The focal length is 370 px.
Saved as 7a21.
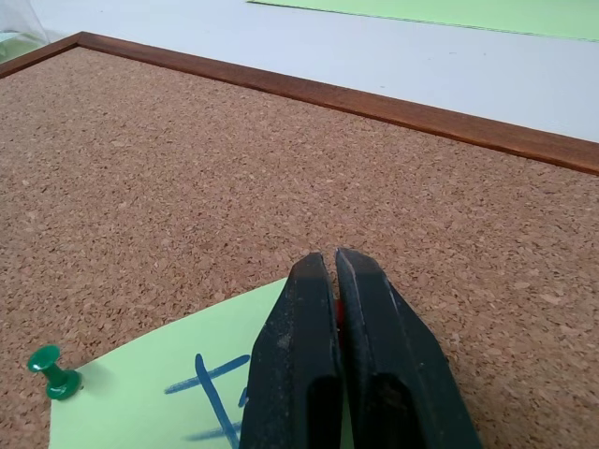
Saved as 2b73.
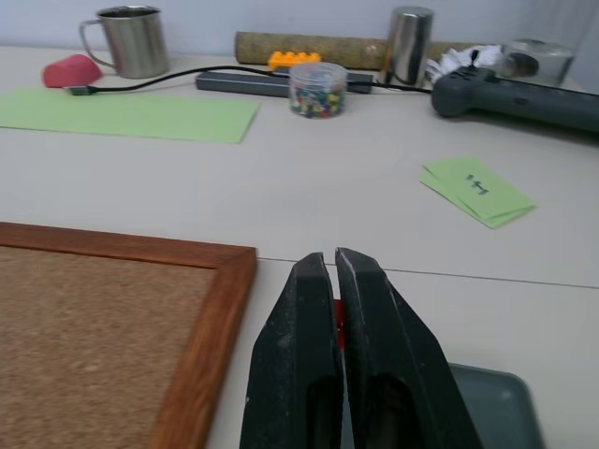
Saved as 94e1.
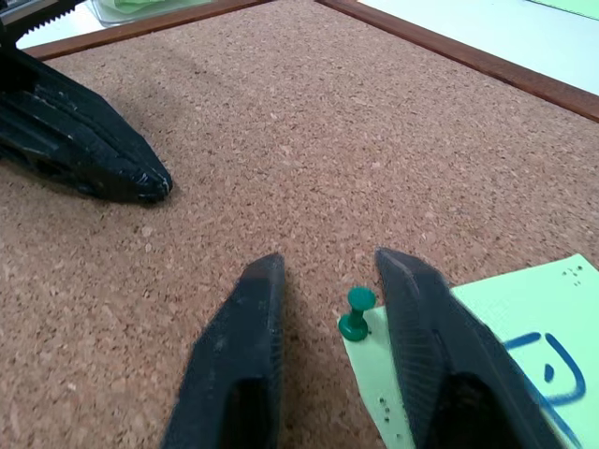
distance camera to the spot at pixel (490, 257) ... 10.9 centimeters
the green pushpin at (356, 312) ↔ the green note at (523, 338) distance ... 4.4 centimeters
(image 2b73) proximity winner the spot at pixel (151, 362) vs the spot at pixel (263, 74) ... The spot at pixel (151, 362)
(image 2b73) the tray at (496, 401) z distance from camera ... 15.5 centimeters
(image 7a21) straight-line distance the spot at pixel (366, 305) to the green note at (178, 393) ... 5.2 centimeters
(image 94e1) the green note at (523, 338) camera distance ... 9.2 centimeters
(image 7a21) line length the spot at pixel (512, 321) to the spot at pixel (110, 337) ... 10.8 centimeters
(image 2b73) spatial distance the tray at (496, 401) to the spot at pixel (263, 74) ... 42.8 centimeters
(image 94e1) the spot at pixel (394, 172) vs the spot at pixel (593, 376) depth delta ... 4.9 centimeters
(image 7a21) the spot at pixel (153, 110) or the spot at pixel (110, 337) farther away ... The spot at pixel (153, 110)
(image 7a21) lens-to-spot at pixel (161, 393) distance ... 8.8 centimeters
